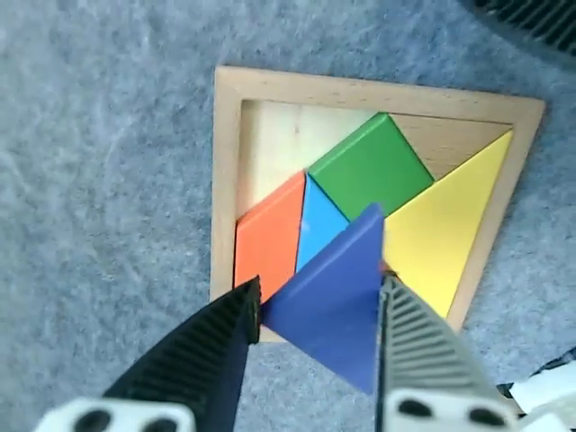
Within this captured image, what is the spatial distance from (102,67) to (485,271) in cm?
18.3

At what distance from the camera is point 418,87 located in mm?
144

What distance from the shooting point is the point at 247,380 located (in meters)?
0.216

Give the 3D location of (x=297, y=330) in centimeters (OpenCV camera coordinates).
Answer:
(0.3, 3.6, 12.8)

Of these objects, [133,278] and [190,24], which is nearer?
[190,24]

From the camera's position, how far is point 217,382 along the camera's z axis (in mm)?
85

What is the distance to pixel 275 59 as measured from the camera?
0.466 ft

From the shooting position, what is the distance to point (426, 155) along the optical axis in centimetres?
15.4

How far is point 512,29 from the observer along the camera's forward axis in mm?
100

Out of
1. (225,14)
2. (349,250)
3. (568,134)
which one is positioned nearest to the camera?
(349,250)

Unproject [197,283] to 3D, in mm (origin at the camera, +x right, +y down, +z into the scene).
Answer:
(-41, 31, 185)

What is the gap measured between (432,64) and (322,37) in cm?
4.1

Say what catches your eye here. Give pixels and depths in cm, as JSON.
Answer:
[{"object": "wooden tray", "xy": [226, 180], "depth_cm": 15.3}, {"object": "blue triangle", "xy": [328, 310], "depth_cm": 12.3}]

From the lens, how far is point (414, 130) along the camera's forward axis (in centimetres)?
14.9

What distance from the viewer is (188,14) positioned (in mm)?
133

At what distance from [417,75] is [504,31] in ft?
0.154

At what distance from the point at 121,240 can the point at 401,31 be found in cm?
13.5

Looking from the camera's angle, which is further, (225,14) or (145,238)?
(145,238)
